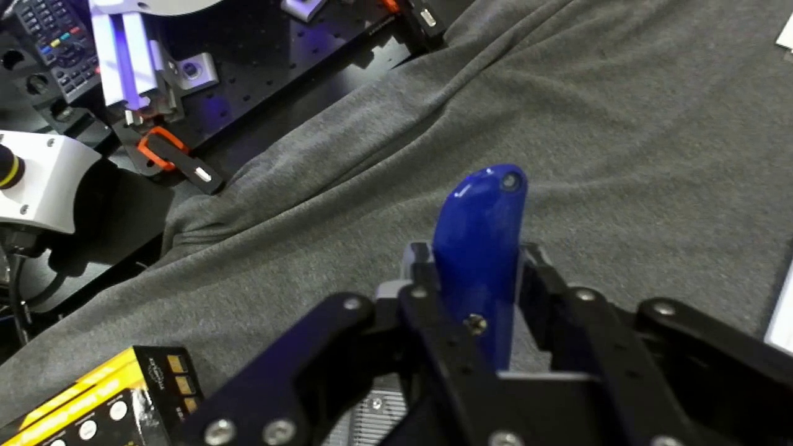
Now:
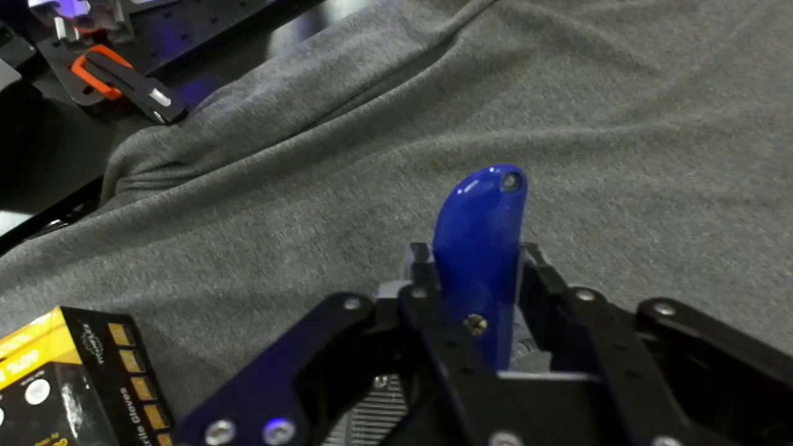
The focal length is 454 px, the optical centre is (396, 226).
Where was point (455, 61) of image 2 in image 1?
[442, 129]
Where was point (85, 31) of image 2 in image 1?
[147, 117]
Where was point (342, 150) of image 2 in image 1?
[349, 208]
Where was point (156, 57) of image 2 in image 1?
[201, 133]
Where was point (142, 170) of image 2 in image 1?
[192, 228]
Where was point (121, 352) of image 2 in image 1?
[177, 378]
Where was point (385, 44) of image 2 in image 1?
[384, 116]
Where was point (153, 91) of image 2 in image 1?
[197, 170]
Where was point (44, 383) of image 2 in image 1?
[123, 404]
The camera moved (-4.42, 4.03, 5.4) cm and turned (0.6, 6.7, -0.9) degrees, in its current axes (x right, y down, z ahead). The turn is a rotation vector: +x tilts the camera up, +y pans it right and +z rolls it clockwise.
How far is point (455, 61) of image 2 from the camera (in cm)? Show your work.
Same point in image 1: (442, 129)
Lens distortion: small
Corrected for the turn = (442, 129) rotated by (-0.6, -6.7, 0.9) degrees = (390, 135)
Shift in y = 135 - 61 = 74 px
Pixels from centre = 135 - 226 = -91 px
Depth = (focal length × move down - pixels from centre × move ahead) / shift = (454 × 4.03 - (-91) × 5.4) / 74 = (1829.62 - (-491.4)) / 74 = 2321.02 / 74 = 31.4 cm
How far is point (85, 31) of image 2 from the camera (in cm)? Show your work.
Same point in image 1: (147, 117)
Lens distortion: small
Corrected for the turn = (147, 117) rotated by (-0.6, -6.7, 0.9) degrees = (76, 109)
Shift in y = 109 - 31 = 78 px
Pixels from centre = 109 - 226 = -117 px
Depth = (focal length × move down - pixels from centre × move ahead) / shift = (454 × 4.03 - (-117) × 5.4) / 78 = (1829.62 - (-631.8)) / 78 = 2461.42 / 78 = 31.6 cm
